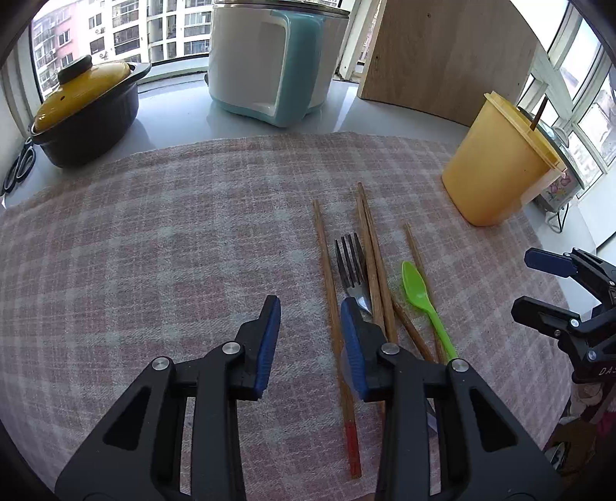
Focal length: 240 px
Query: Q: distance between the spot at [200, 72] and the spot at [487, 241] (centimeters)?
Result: approx 51.6 centimeters
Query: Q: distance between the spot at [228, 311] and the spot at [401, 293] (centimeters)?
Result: approx 13.1 centimeters
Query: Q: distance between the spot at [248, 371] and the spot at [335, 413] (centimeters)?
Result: approx 9.4 centimeters
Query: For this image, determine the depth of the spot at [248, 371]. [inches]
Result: Estimated at 2.7 inches.
